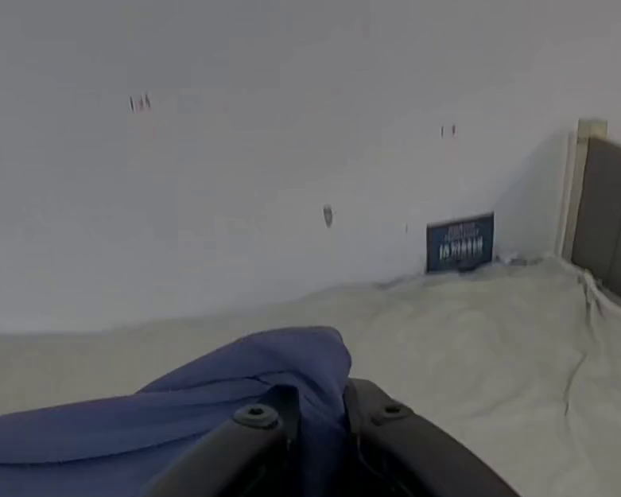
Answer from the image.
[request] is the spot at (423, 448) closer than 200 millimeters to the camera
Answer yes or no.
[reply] Yes
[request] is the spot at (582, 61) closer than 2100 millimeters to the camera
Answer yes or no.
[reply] Yes
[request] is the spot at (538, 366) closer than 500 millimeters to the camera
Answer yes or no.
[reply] No
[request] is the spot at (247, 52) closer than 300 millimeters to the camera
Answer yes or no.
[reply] No
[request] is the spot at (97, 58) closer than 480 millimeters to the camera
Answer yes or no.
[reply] No
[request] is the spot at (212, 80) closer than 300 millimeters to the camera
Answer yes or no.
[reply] No
